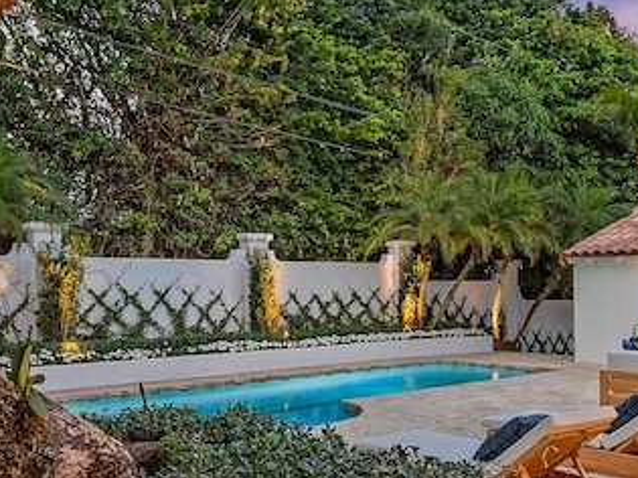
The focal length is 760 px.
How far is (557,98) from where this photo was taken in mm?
22198

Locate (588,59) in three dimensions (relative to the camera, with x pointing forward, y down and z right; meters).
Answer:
(22.59, -5.43, 8.15)

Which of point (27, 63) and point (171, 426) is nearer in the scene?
point (171, 426)

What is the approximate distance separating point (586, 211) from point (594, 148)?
462cm

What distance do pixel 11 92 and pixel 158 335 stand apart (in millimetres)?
6026

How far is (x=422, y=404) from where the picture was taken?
35.8ft

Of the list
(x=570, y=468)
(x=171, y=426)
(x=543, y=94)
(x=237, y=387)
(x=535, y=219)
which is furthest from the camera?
(x=543, y=94)

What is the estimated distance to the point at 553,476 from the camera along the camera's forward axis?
563 cm

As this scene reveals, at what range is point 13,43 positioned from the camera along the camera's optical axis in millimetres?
17658

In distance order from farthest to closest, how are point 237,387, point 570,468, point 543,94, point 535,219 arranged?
point 543,94, point 535,219, point 237,387, point 570,468

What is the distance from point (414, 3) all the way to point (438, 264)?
7.75 m

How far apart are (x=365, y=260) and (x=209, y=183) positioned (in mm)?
4825

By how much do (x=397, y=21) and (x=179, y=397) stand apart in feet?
44.5

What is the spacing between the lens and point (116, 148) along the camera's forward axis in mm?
18453

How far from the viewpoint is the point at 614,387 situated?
350 inches

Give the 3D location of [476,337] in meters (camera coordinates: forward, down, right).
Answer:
(19.08, 2.51, 4.05)

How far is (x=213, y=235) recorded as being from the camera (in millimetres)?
19114

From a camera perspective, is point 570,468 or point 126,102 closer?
point 570,468

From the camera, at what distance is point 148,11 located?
18928mm

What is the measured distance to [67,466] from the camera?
3.71 meters

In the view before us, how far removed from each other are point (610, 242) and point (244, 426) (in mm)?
12901

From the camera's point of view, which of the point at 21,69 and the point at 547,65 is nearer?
the point at 21,69

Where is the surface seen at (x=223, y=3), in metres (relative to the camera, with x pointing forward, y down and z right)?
(19.65, -5.70, -2.21)
